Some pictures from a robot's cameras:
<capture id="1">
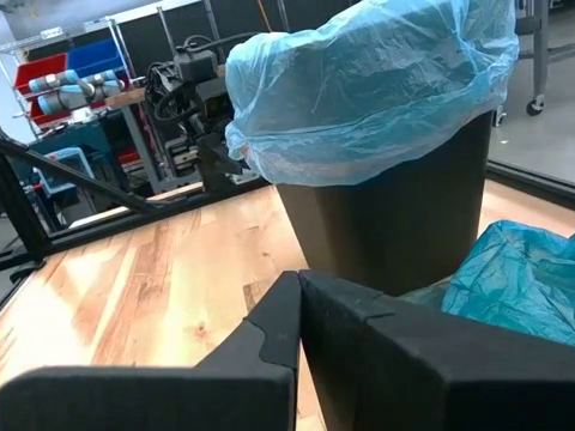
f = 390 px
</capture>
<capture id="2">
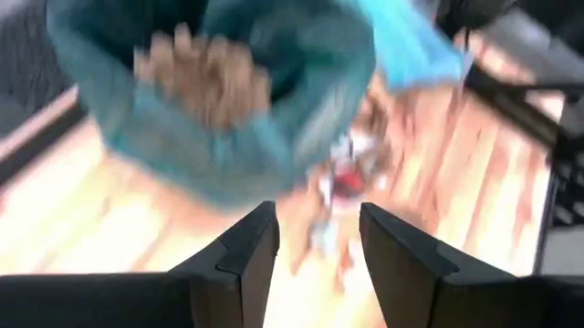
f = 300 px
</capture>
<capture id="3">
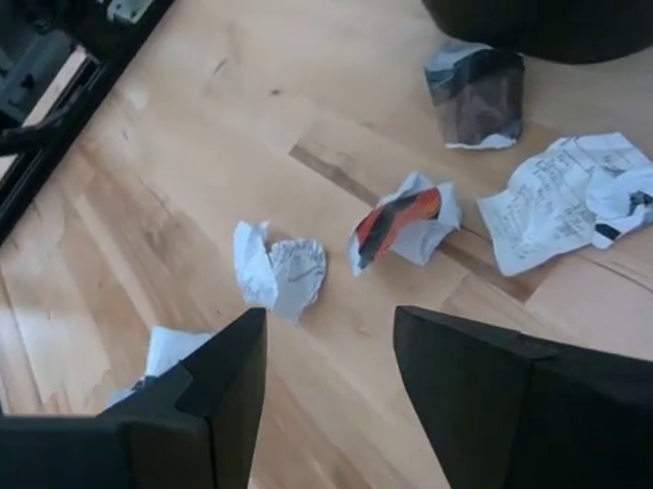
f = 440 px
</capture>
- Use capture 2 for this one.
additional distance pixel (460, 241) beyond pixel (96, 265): 0.155 meters
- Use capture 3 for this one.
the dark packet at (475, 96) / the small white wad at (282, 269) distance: 0.148 meters
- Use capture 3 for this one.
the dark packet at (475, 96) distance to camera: 0.253 meters
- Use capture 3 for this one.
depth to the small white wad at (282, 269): 0.265 meters
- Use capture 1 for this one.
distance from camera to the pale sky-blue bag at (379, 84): 0.261 meters
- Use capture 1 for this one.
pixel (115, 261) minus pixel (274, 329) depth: 0.540 meters
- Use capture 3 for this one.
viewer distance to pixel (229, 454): 0.065 meters
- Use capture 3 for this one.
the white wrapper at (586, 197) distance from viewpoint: 0.216 meters
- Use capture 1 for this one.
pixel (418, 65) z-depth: 0.261 meters
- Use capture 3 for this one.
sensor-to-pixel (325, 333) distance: 0.268 meters
